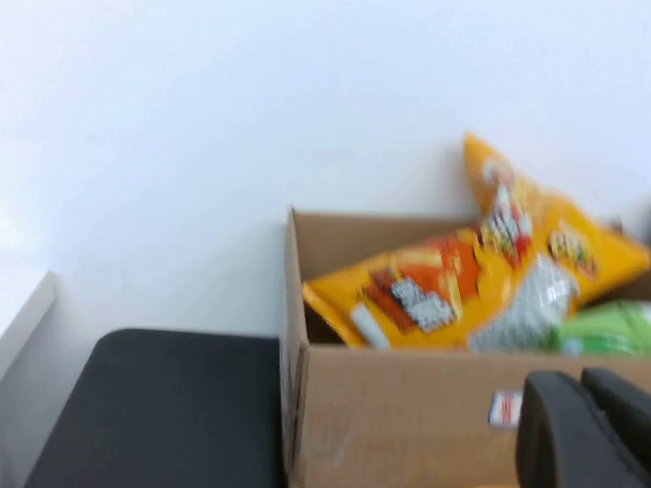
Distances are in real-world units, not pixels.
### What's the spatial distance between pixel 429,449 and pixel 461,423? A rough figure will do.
~29 millimetres

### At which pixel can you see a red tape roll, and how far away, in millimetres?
I don't see a red tape roll.

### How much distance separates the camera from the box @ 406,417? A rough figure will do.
~418 millimetres

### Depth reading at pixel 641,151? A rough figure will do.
~558 millimetres

